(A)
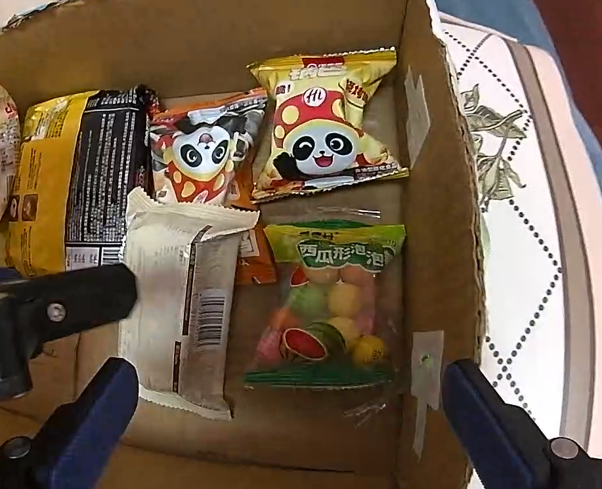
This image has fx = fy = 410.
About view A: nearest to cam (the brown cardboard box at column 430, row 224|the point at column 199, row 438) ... The brown cardboard box at column 430, row 224.
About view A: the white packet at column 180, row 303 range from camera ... 17.8 centimetres.
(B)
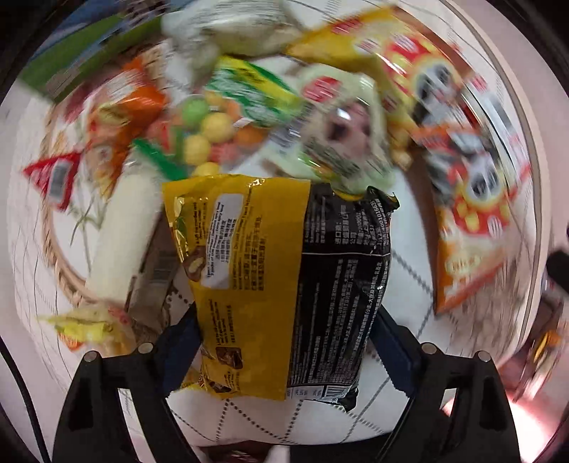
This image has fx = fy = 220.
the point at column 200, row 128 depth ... 9.4 centimetres.
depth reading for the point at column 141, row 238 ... 10.1 centimetres.
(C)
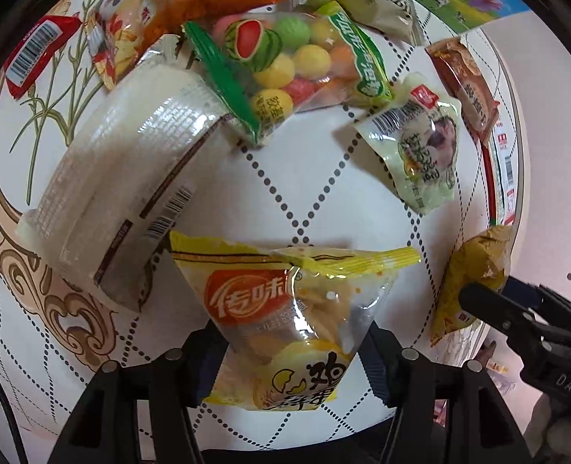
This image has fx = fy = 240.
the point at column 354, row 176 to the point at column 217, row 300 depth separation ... 5.4 centimetres.
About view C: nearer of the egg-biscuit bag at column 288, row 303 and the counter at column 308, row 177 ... The egg-biscuit bag.
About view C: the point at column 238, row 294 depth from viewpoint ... 7.6 centimetres.
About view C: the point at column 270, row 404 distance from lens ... 7.9 centimetres.
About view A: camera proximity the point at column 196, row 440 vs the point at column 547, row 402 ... The point at column 547, row 402.
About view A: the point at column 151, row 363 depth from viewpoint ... 18.2 centimetres.
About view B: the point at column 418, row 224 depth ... 10.2 centimetres.
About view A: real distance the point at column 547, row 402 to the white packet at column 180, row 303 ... 19.0 centimetres.
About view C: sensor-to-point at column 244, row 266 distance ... 7.5 centimetres.
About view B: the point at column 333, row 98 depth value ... 8.1 centimetres.
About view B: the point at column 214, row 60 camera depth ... 8.8 centimetres.
